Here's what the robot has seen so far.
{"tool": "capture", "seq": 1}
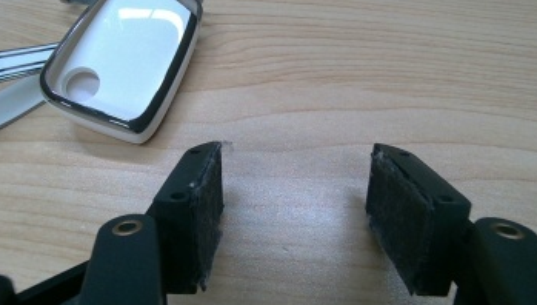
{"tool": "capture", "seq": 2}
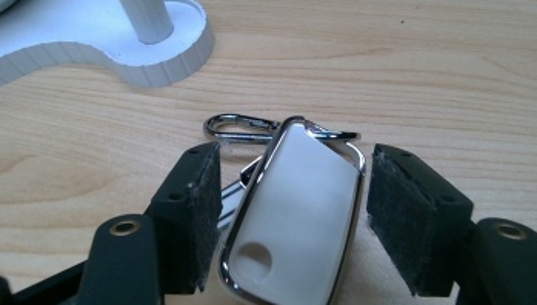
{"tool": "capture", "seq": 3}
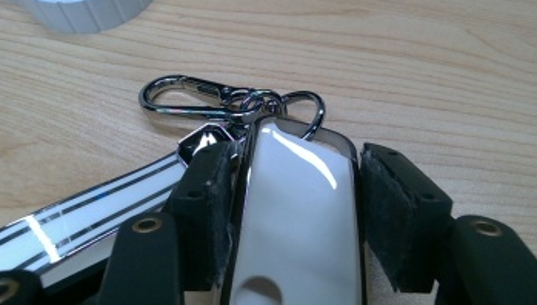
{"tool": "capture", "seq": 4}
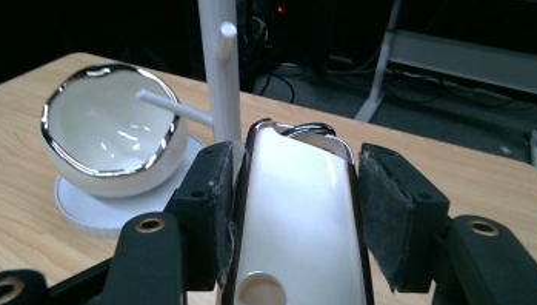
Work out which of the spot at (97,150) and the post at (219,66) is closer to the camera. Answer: The post at (219,66).
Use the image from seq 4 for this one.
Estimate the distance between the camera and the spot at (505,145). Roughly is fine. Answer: 1505 millimetres.
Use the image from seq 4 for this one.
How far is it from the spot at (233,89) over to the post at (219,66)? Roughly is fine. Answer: 17 millimetres.
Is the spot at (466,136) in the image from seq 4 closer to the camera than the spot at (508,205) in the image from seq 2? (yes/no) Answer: No.
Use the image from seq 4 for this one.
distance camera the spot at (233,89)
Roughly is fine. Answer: 206 millimetres.
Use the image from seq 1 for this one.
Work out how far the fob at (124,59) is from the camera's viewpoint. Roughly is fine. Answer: 119 millimetres.
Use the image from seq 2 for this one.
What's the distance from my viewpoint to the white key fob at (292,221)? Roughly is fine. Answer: 113 millimetres.
